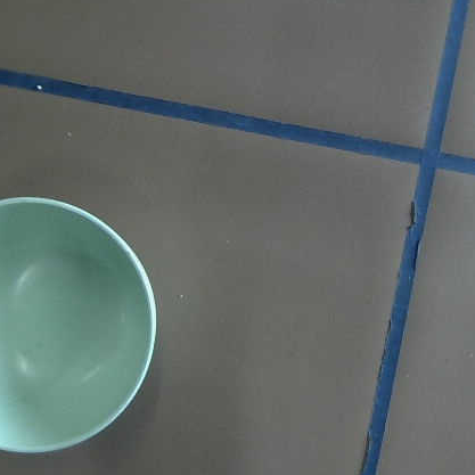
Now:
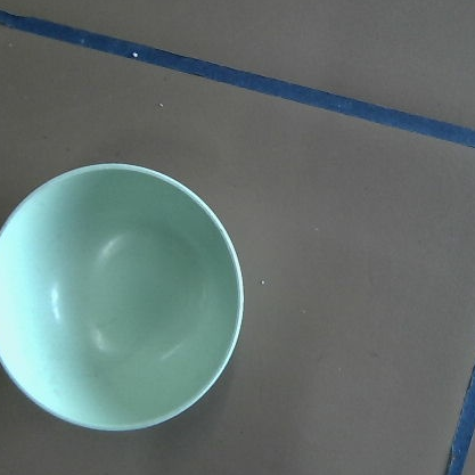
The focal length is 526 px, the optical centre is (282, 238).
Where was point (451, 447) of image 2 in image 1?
[368, 431]
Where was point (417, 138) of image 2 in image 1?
[314, 149]
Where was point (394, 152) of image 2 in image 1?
[294, 163]
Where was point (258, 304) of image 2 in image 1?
[178, 317]
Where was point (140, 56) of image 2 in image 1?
[44, 88]
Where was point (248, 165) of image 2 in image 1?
[158, 186]
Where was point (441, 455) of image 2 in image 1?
[360, 440]
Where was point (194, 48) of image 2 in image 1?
[96, 77]
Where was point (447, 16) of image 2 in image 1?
[331, 34]
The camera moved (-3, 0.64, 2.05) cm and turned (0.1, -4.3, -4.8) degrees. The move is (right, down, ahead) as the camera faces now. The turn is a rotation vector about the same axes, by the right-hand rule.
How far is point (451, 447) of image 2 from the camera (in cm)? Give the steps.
Same point in image 1: (368, 431)
Lens distortion: small
With the camera's turn undone = (368, 431) rotated by (-0.1, 4.3, 4.8) degrees = (392, 443)
Disparity in x = 392 - 451 = -59 px
Pixels from centre = 392 - 282 = 110 px
Depth = (focal length * move right - pixels from centre * move ahead) / disparity = (526 * (-3) - 110 * 2.05) / (-59) = (-1578 - 225.5) / (-59) = -1803.5 / (-59) = 30.6 cm
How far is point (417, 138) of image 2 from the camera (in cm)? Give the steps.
Same point in image 1: (314, 149)
Lens distortion: small
With the camera's turn undone = (314, 149) rotated by (-0.1, 4.3, 4.8) degrees = (361, 154)
Disparity in x = 361 - 417 = -56 px
Pixels from centre = 361 - 282 = 79 px
Depth = (focal length * move right - pixels from centre * move ahead) / disparity = (526 * (-3) - 79 * 2.05) / (-56) = (-1578 - 161.95) / (-56) = -1739.95 / (-56) = 31.1 cm
